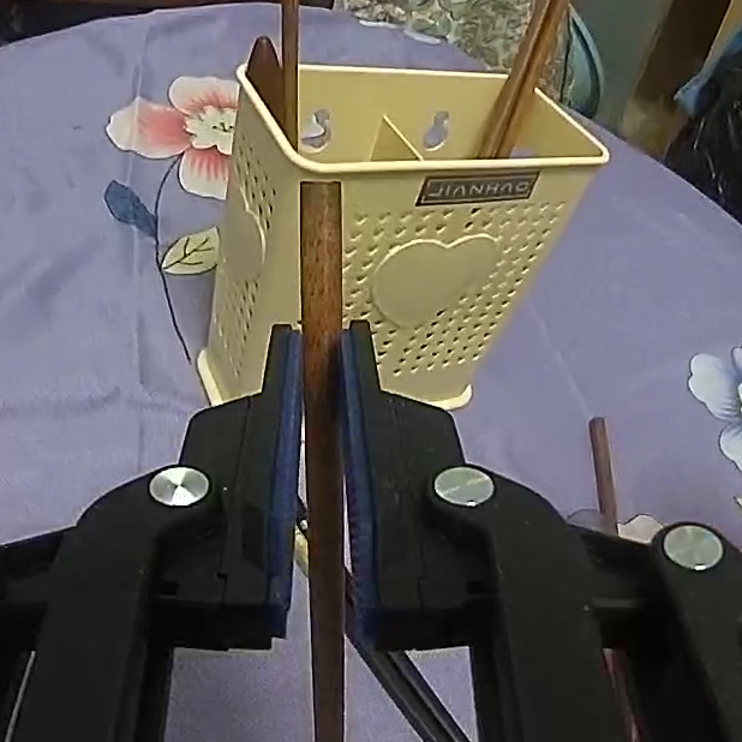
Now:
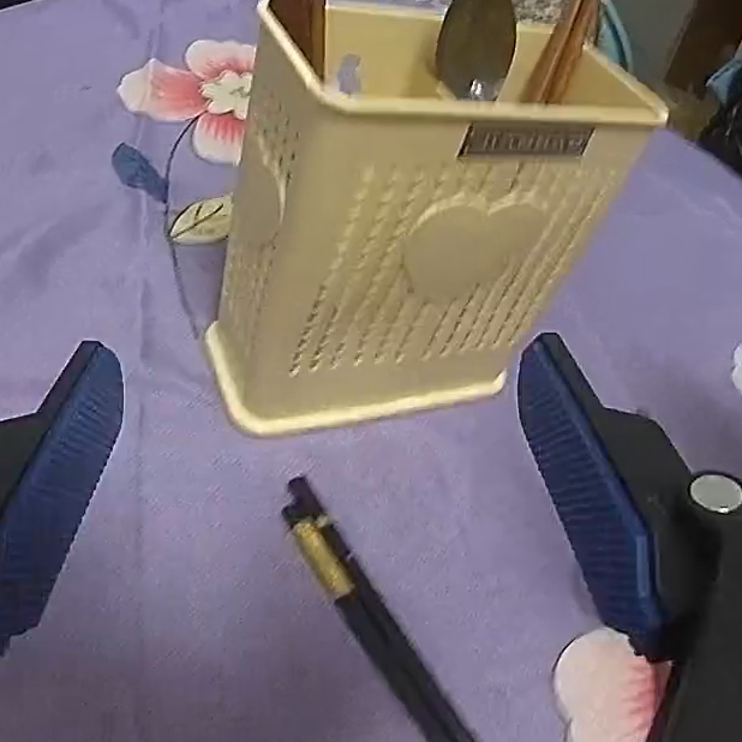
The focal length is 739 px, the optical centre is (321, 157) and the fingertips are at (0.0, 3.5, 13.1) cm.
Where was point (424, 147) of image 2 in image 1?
[386, 197]
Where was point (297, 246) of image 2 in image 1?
[276, 286]
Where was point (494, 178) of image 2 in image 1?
[450, 219]
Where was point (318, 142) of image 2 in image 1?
[292, 197]
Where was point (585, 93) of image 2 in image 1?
[534, 136]
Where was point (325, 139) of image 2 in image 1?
[298, 195]
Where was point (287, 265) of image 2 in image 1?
[268, 302]
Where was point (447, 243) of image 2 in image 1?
[411, 276]
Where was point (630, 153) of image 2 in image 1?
[576, 189]
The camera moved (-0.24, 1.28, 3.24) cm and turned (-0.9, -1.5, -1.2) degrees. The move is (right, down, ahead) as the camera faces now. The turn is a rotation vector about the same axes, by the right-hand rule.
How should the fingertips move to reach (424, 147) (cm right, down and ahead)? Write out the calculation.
Same point in image 1: (386, 197)
Lens distortion: small
With the camera's turn undone = (386, 197) rotated by (0.9, 1.5, 1.2) degrees = (405, 187)
Shift in y = 187 - 147 = 40 px
Pixels from centre = 187 - 157 = 30 px
Depth = (focal length * move down - pixels from centre * move ahead) / shift = (739 * 1.28 - 30 * 3.24) / 40 = (945.92 - 97.2) / 40 = 848.72 / 40 = 21.2 cm
Right of the camera = (x - centre x) * depth / focal length = (424 - 321) * 21.2 / 739 = 3.0 cm
Down from the camera = (y - centre y) * depth / focal length = (147 - 157) * 21.2 / 739 = -0.3 cm
Offset = (right, down, depth) - fingertips = (3.0, -0.3, 21.2) - (0.0, 3.5, 13.1) = (3.0, -3.8, 8.1) cm
Between the fingers? no
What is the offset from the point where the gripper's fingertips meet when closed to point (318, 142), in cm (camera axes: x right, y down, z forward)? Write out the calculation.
Same point in image 1: (292, 197)
Lens distortion: small
With the camera's turn undone = (292, 197) rotated by (0.9, 1.5, 1.2) degrees = (311, 185)
Shift in y = 185 - 142 = 43 px
Pixels from centre = 185 - 157 = 28 px
Depth = (focal length * move down - pixels from centre * move ahead) / shift = (739 * 1.28 - 28 * 3.24) / 43 = (945.92 - 90.72) / 43 = 855.2 / 43 = 19.9 cm
Right of the camera = (x - centre x) * depth / focal length = (318 - 321) * 19.9 / 739 = -0.1 cm
Down from the camera = (y - centre y) * depth / focal length = (142 - 157) * 19.9 / 739 = -0.4 cm
Offset = (right, down, depth) - fingertips = (-0.1, -0.4, 19.9) - (0.0, 3.5, 13.1) = (-0.1, -3.9, 6.8) cm
Between the fingers? no
